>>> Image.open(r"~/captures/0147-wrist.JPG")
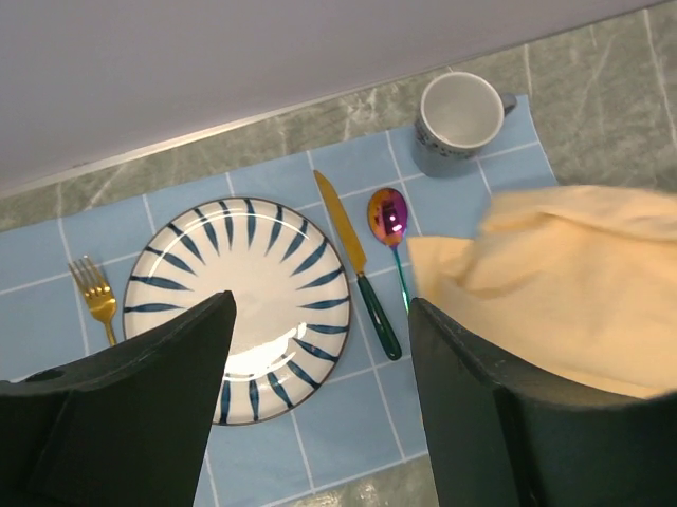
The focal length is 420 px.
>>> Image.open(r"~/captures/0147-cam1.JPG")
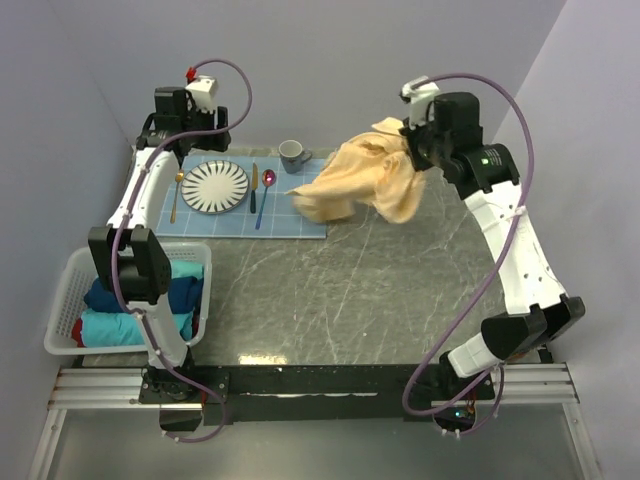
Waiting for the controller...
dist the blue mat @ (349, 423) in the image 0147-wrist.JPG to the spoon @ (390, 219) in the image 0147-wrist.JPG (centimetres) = 18.9
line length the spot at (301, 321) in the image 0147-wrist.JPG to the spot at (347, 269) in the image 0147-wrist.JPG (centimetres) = 6.5
